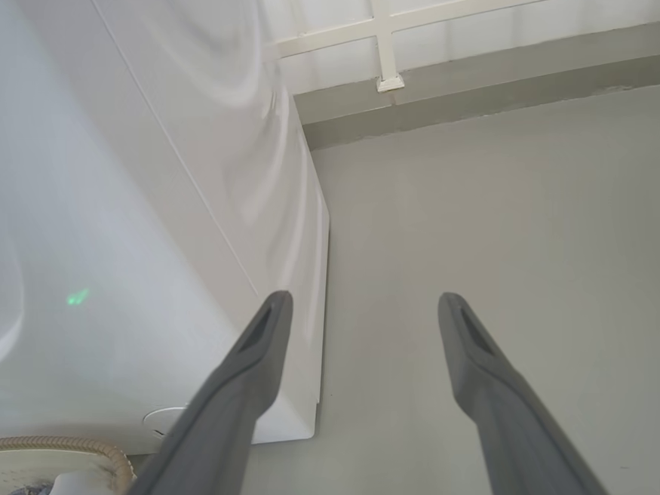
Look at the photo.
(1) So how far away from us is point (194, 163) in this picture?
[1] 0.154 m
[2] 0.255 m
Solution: 2
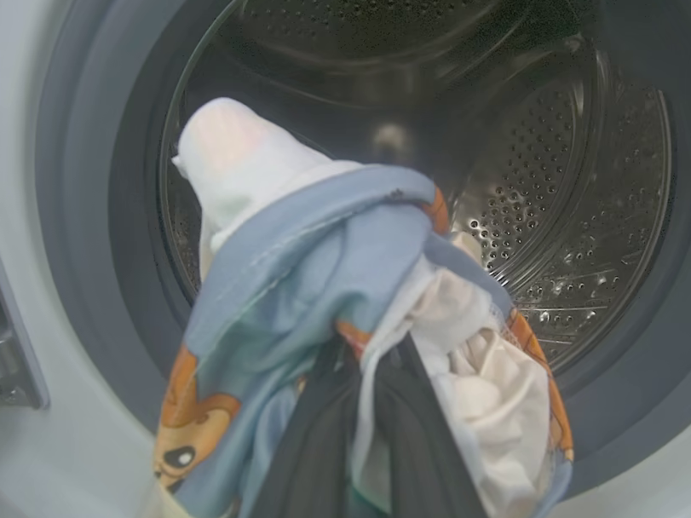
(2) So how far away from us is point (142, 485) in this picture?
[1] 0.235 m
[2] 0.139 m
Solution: 1
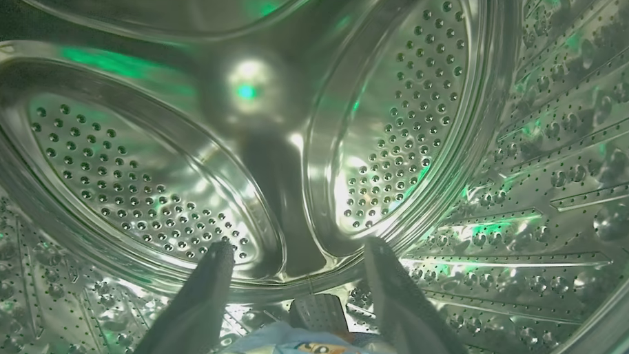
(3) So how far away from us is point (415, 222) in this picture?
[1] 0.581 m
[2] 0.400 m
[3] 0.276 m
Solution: 2
